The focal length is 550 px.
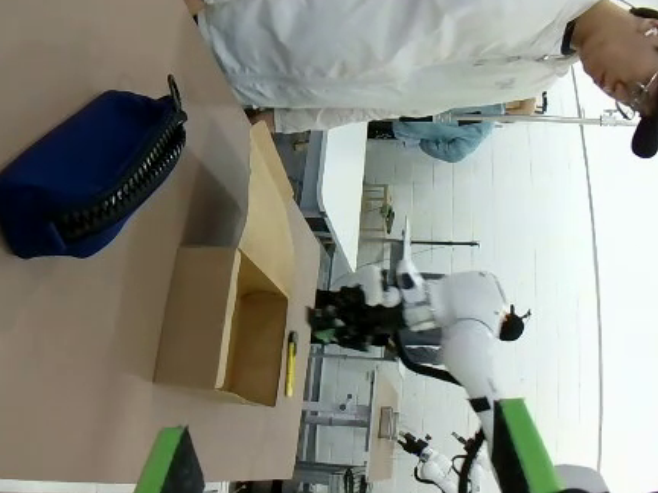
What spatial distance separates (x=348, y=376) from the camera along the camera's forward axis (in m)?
4.333

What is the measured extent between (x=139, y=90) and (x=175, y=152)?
165 millimetres

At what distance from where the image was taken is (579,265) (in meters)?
4.427

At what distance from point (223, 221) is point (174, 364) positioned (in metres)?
0.268

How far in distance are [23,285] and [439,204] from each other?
4.750m

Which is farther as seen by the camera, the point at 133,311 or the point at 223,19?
the point at 223,19

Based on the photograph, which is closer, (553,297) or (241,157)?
(241,157)

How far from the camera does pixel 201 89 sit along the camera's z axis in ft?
2.453

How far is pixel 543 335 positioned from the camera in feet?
14.061

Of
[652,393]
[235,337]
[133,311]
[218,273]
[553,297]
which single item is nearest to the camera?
[133,311]

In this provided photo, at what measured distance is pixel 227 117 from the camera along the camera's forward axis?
0.841 meters

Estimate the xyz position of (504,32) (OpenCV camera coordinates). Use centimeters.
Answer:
(25.8, -31.9, 74.9)

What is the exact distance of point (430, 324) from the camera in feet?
3.153

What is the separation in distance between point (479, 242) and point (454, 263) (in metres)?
0.296

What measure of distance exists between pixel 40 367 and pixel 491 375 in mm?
697

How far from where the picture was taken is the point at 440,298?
960mm

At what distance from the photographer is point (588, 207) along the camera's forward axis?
4611 millimetres

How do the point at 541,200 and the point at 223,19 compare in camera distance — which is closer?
the point at 223,19

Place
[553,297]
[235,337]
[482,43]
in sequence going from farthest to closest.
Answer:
[553,297] > [235,337] > [482,43]

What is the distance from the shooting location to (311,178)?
57.41 inches

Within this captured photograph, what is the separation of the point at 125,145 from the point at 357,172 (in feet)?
4.847

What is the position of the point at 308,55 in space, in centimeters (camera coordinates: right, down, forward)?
(-3.2, -29.1, 80.7)

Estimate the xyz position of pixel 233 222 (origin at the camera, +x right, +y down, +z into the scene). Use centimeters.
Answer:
(-15.3, -3.8, 87.6)
